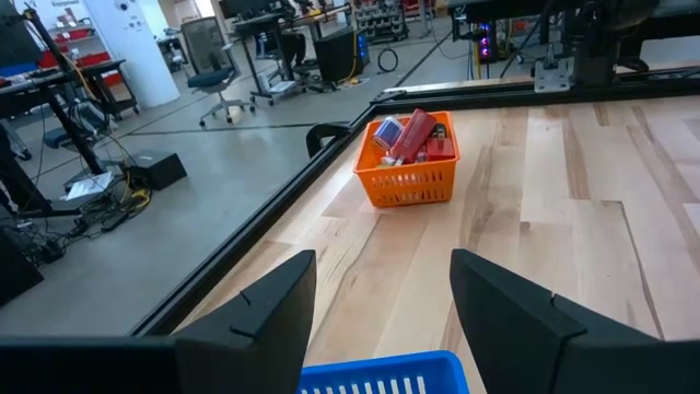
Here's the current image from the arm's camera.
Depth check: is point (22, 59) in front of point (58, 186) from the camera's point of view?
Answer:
yes
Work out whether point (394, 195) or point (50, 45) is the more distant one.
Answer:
point (50, 45)
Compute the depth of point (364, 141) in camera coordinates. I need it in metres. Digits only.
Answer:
0.45
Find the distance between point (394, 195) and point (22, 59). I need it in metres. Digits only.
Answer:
3.23
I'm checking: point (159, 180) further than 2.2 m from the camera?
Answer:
yes
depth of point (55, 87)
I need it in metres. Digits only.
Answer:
2.71
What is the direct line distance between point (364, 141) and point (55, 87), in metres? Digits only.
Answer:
3.34
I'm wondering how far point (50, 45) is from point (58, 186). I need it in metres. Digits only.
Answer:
1.28
